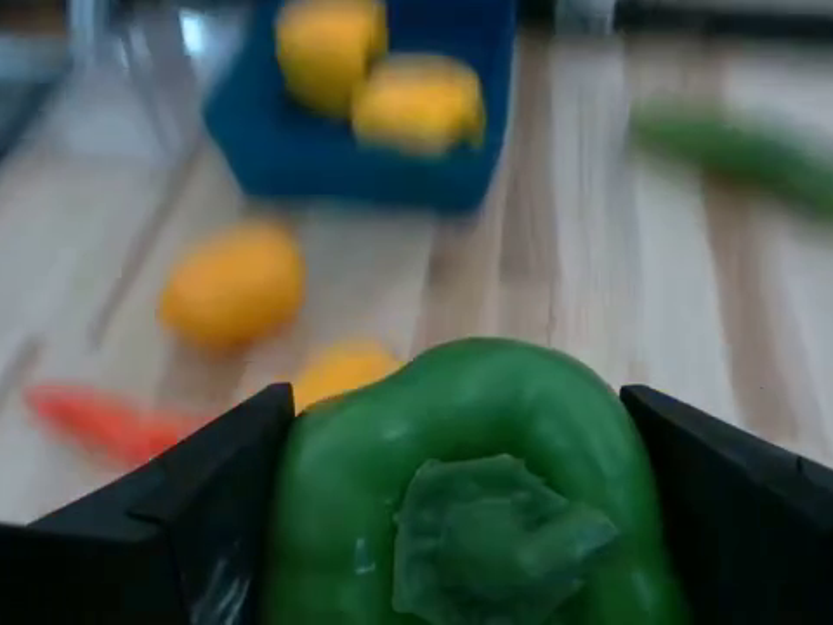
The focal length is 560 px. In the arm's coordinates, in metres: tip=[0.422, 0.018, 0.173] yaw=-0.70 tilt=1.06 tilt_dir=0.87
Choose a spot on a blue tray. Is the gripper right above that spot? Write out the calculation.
Blue tray: pixel (297, 157)
Where the gripper would land: (461, 411)
Error right in the image: about -0.078 m
Error up in the image: about 0.237 m
Image right, in the arm's axes = (cos(yaw), sin(yaw)) = (cos(-0.70), sin(-0.70)) = (0.765, -0.644)
Image up, in the arm's axes = (-sin(yaw), cos(yaw)) = (0.644, 0.765)
Move = error right * image right + error up * image up = -0.078 * (0.765, -0.644) + 0.237 * (0.644, 0.765) = (0.093, 0.232) m
Goal = tip + move = (0.422, 0.018) + (0.093, 0.232) = (0.515, 0.250) m
Length of the move = sqrt(0.093^2 + 0.232^2) = 0.250 m
Lined up (within 0.02 m)? 0.250 >= 0.02, so no
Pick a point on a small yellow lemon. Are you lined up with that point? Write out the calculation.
Small yellow lemon: pixel (235, 292)
Where the gripper would land: (461, 411)
Error right in the image: about -0.098 m
Error up in the image: about 0.138 m
Image right, in the arm's axes = (cos(yaw), sin(yaw)) = (cos(-0.70), sin(-0.70)) = (0.765, -0.644)
Image up, in the arm's axes = (-sin(yaw), cos(yaw)) = (0.644, 0.765)
Move = error right * image right + error up * image up = -0.098 * (0.765, -0.644) + 0.138 * (0.644, 0.765) = (0.014, 0.169) m
Goal = tip + move = (0.422, 0.018) + (0.014, 0.169) = (0.436, 0.187) m
Length of the move = sqrt(0.014^2 + 0.169^2) = 0.170 m
Lined up (within 0.02 m)? 0.170 >= 0.02, so no
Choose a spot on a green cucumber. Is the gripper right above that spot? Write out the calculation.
Green cucumber: pixel (755, 153)
Where the gripper would land: (461, 411)
Error right in the image: about 0.219 m
Error up in the image: about 0.264 m
Image right, in the arm's axes = (cos(yaw), sin(yaw)) = (cos(-0.70), sin(-0.70)) = (0.765, -0.644)
Image up, in the arm's axes = (-sin(yaw), cos(yaw)) = (0.644, 0.765)
Move = error right * image right + error up * image up = 0.219 * (0.765, -0.644) + 0.264 * (0.644, 0.765) = (0.338, 0.061) m
Goal = tip + move = (0.422, 0.018) + (0.338, 0.061) = (0.760, 0.079) m
Length of the move = sqrt(0.338^2 + 0.061^2) = 0.343 m
Lined up (within 0.02 m)? 0.343 >= 0.02, so no
